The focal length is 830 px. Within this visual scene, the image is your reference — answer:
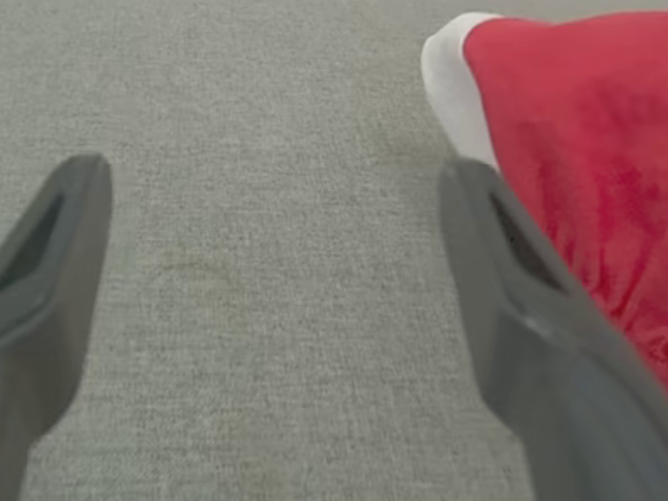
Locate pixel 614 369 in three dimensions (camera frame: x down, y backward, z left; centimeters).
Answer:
(1.0, -8.1, -2.5)

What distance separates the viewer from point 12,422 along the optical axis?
76 mm

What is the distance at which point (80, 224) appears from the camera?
0.09 m

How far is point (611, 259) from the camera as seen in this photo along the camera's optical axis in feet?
0.67

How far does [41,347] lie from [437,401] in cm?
14.7

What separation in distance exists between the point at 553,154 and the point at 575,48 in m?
0.03

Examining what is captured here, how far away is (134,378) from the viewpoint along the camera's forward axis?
0.20 m

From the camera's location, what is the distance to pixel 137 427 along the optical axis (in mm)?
196

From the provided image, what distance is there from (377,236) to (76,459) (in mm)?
106

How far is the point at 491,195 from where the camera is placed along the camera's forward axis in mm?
103

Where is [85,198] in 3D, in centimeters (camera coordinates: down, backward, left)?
(-0.6, -9.4, 2.9)

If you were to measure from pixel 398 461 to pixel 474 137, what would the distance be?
0.09 meters

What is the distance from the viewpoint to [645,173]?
0.671 ft

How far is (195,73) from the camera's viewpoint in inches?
11.92

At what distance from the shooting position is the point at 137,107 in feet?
0.92

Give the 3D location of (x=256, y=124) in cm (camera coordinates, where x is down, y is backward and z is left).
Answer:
(-4.3, -28.4, 2.7)
